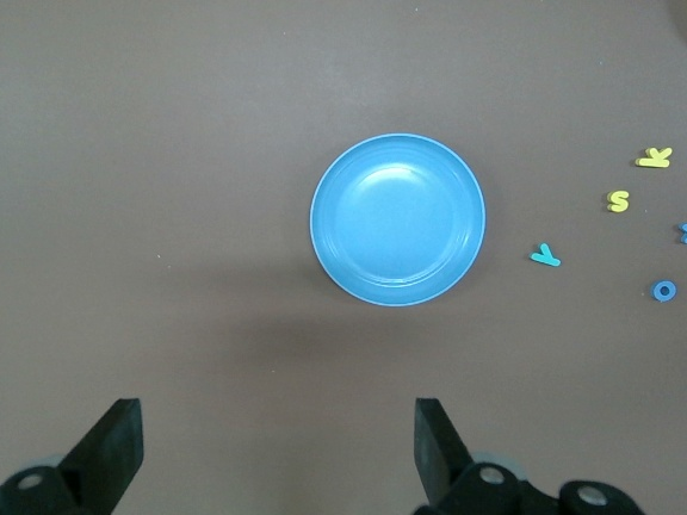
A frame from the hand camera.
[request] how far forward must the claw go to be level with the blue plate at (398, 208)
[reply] 0.382 m ahead.
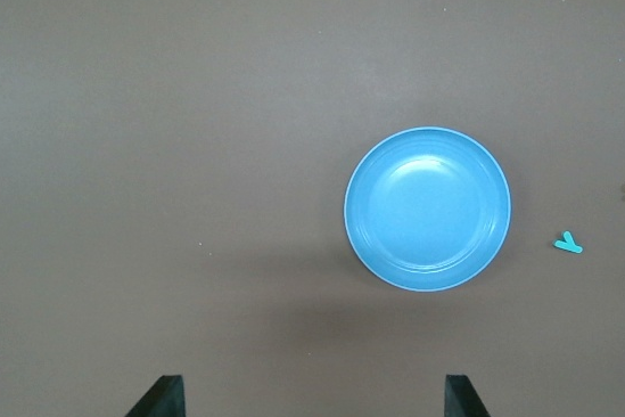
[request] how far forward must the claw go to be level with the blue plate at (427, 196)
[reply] 0.383 m ahead.
